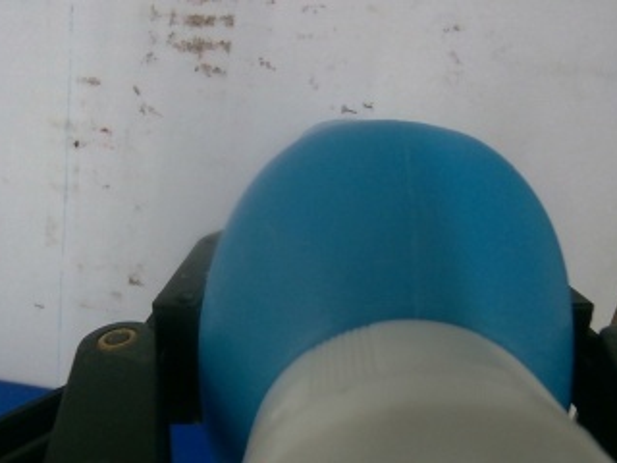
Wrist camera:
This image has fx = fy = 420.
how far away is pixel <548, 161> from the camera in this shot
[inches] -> Around 8.0 in.
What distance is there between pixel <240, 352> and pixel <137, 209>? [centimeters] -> Around 16.9 cm.
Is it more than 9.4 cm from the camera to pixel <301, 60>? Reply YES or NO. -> YES.
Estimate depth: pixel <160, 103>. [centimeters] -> Around 20.4 cm.
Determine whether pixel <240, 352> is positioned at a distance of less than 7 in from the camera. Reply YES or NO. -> YES.
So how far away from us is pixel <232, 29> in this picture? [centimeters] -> Around 19.5 cm.
